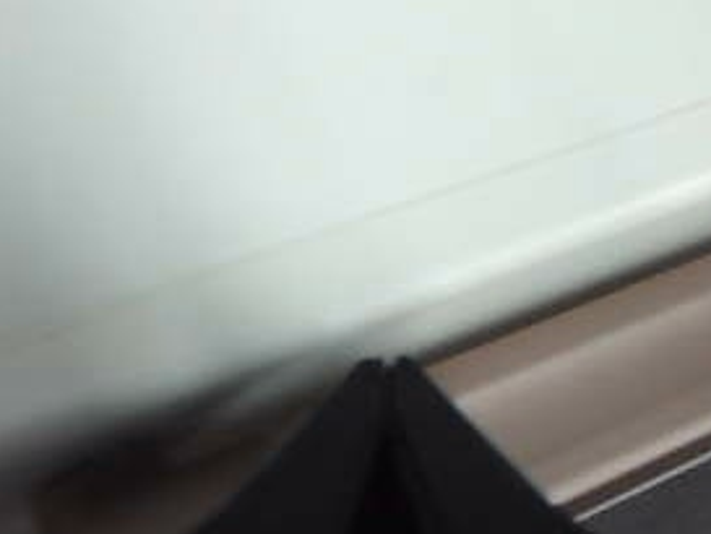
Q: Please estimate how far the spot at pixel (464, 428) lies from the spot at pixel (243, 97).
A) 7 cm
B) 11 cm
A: A
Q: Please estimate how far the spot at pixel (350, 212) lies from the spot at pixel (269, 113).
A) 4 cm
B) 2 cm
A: B
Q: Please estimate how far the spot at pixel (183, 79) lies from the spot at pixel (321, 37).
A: 2 cm.
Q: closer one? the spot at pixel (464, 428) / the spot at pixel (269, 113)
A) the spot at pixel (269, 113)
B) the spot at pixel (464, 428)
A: B
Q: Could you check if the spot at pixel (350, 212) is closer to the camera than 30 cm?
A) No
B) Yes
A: B
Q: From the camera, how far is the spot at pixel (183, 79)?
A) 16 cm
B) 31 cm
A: A
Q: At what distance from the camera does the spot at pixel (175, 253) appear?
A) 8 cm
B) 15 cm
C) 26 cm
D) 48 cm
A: B
